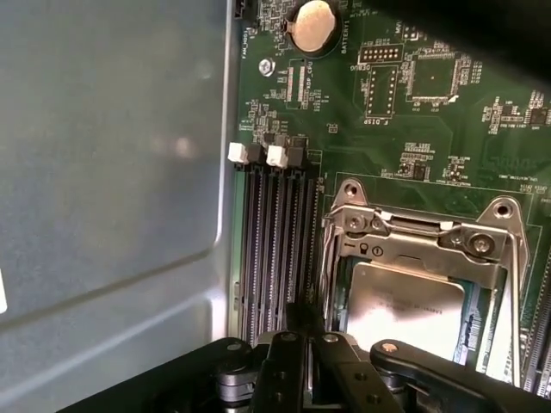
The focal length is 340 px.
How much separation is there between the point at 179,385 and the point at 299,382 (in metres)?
0.033

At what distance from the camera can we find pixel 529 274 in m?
0.118

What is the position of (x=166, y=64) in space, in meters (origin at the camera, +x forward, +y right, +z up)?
(0.132, -0.043, 0.057)

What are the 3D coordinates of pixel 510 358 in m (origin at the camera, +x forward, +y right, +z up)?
(0.124, 0.086, -0.055)

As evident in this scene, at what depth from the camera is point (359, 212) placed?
14.1 centimetres

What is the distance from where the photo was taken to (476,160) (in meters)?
0.122

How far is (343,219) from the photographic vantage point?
0.477 ft

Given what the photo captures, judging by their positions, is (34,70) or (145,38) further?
(145,38)

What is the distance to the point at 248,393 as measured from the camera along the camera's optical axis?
0.107m

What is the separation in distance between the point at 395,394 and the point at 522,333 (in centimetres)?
5.2

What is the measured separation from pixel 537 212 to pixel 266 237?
0.109m

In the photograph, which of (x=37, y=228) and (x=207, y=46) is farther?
(x=207, y=46)

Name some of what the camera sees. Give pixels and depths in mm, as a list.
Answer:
- socket [422,237]: 129 mm

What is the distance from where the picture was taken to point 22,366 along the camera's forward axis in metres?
0.103

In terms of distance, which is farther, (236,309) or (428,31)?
(236,309)

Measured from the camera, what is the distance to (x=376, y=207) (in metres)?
0.138

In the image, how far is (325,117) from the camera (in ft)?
0.484

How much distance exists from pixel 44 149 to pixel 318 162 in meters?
0.102
